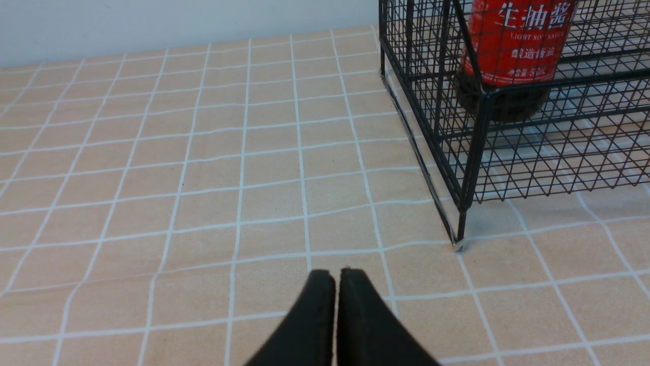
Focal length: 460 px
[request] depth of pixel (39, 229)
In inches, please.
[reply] Around 13.1 in.
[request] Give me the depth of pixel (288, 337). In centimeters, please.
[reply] 8.2 cm from the camera.
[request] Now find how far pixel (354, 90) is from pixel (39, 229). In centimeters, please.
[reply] Around 29.1 cm.
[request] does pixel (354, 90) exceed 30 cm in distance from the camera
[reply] yes
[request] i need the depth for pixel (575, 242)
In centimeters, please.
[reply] Pixel (575, 242) sits about 29.4 cm away.
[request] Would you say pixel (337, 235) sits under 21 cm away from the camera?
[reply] no
